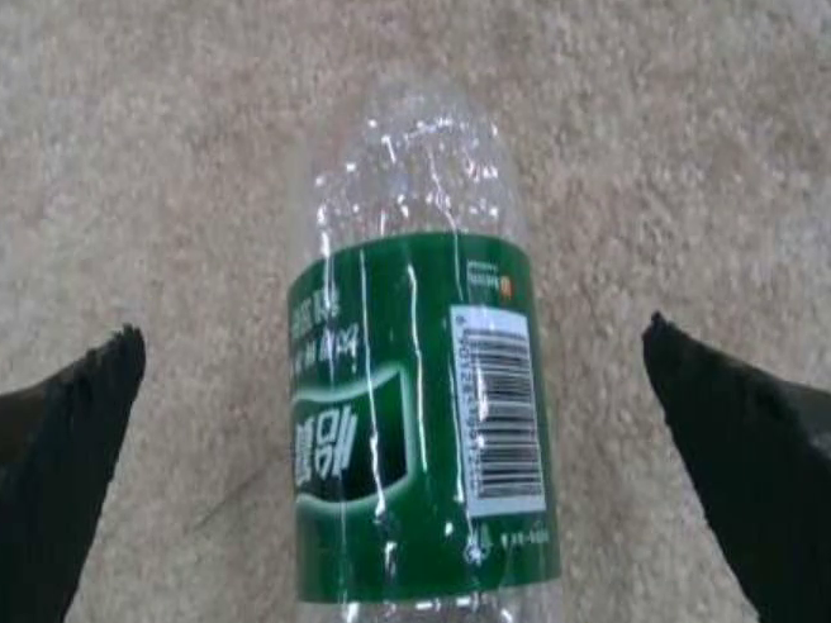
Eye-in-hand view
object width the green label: 2 inches
